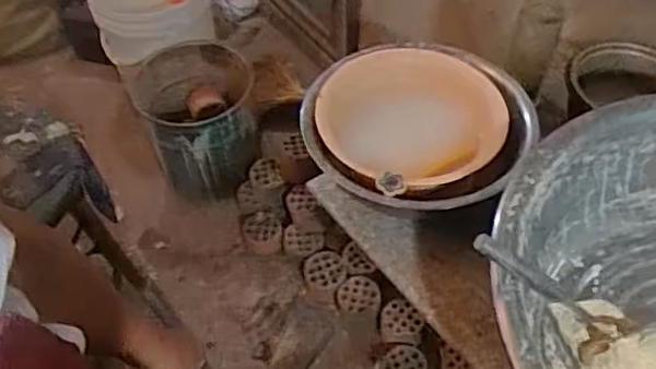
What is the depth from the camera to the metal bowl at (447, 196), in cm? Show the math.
Edges: (299, 128), (540, 128)
Actual size across the line of sight ≈ 35.3 cm
Size in pixels = 540 − 299 = 241 px
Focal length ≈ 670 px
Depth = focal length × actual size / size in pixels = 670 × 35.3 / 241 = 98.1 cm
